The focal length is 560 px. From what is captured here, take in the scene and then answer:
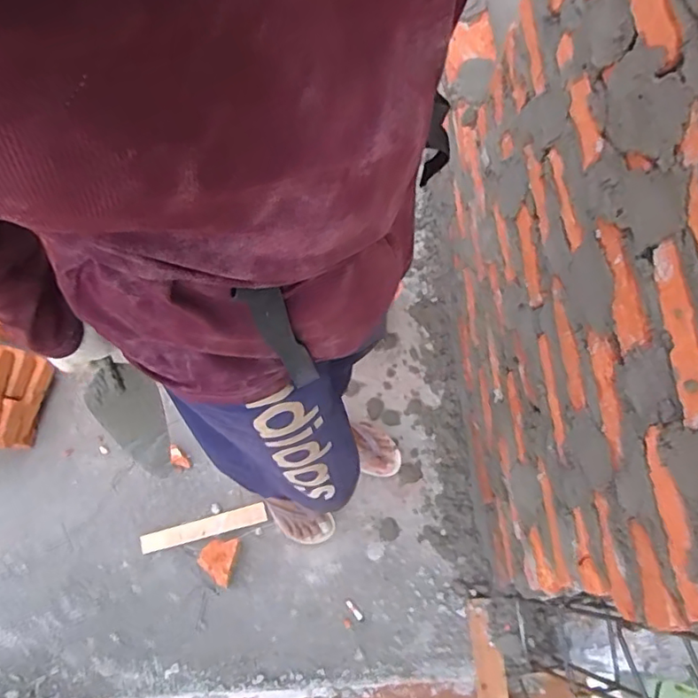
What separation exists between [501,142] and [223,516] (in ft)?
2.973

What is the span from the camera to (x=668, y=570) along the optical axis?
562 millimetres

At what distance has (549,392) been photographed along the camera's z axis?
2.705 feet

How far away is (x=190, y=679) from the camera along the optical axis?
1067 millimetres

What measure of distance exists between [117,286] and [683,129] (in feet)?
1.649

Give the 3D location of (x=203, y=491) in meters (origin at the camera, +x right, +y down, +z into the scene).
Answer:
(-0.330, 0.323, 1.217)

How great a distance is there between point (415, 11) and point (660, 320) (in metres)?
0.433

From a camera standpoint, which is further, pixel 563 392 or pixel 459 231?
pixel 459 231

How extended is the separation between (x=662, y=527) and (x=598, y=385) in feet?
0.594

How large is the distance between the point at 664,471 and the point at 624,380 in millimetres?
112

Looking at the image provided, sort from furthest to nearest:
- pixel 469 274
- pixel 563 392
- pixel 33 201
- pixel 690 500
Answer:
1. pixel 469 274
2. pixel 563 392
3. pixel 690 500
4. pixel 33 201

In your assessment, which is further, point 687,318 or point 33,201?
point 687,318

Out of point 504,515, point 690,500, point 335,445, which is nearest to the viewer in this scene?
point 690,500

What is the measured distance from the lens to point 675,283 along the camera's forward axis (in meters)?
0.548

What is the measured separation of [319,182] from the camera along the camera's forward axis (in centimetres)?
29.6

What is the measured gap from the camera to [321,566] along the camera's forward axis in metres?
1.171

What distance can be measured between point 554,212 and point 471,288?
43.7cm

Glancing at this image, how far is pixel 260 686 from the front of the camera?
3.549 ft

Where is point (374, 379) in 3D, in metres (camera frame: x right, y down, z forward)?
(0.057, 0.077, 1.336)

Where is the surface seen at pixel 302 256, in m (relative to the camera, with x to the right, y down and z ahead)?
(-0.029, -0.054, 0.338)

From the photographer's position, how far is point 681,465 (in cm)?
53.2

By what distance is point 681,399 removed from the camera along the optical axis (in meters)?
0.535
